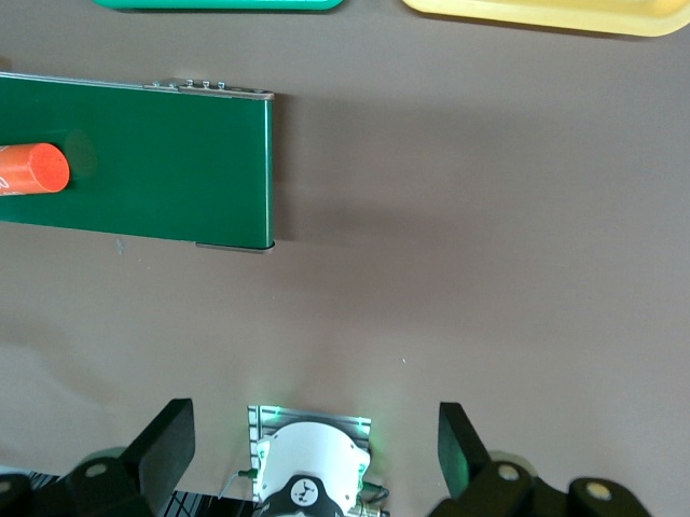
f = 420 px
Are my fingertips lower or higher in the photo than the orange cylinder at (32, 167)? In the photo, the fingertips appear lower than the orange cylinder at (32, 167).
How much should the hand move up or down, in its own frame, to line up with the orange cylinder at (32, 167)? It's 11.9 cm up in the gripper's frame.
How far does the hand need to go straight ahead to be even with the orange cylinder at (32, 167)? It's 22.6 cm.
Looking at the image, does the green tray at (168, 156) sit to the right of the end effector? No.
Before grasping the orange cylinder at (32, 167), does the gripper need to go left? Yes.
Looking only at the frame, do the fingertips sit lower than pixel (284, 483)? No.
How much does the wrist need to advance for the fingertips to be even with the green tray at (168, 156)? Close to 25.2 cm.
